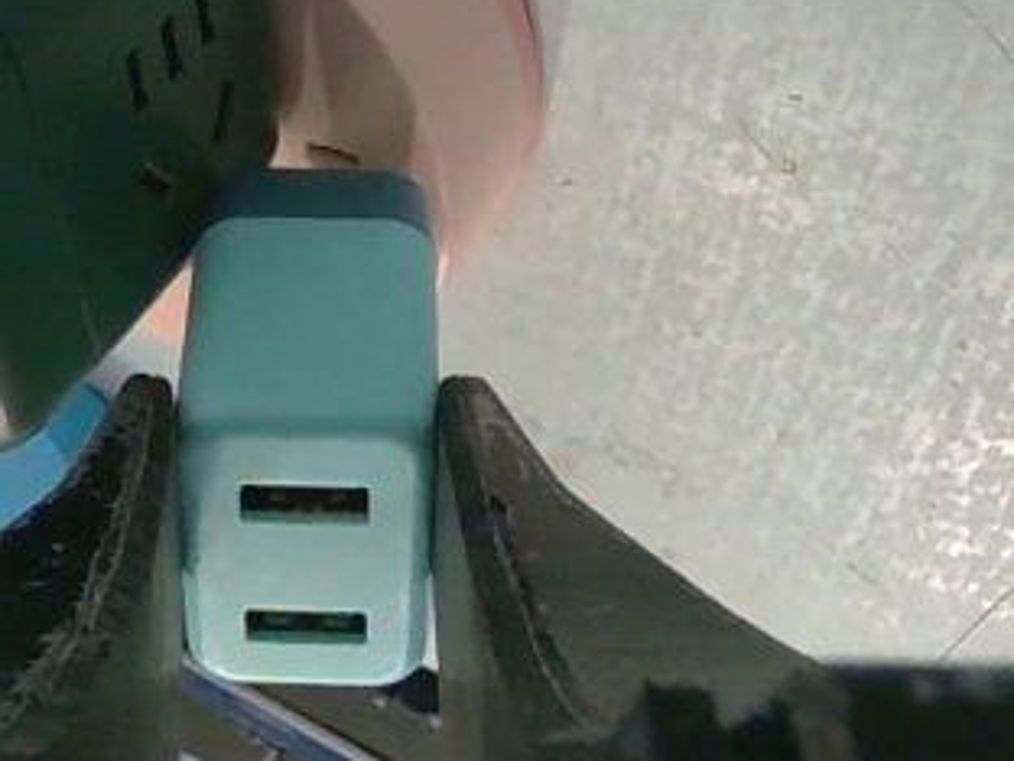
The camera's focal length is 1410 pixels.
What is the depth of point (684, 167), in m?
0.193
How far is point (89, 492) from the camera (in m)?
0.110
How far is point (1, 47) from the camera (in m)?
0.126
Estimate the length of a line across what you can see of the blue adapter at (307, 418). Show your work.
True size ≈ 5.5 cm
Opposite edges: (300, 680), (315, 170)
Apparent size = √((315 − 300)² + (680 − 170)²) = 510 px
